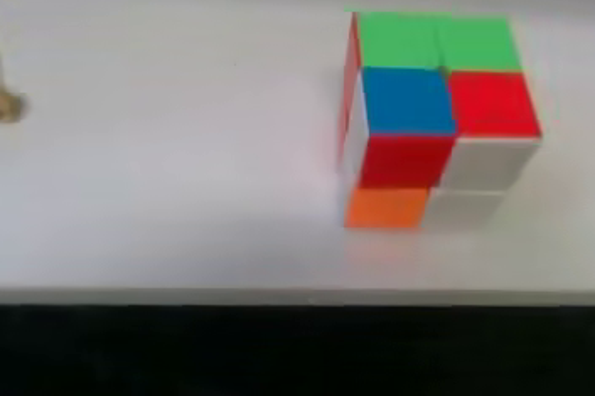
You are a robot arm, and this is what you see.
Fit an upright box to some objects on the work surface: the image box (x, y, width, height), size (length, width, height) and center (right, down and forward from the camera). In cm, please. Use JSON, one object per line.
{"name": "colorful puzzle cube", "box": [337, 12, 204, 217], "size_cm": [5.3, 5.2, 5.1], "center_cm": [4.1, -2.2, 18.8]}

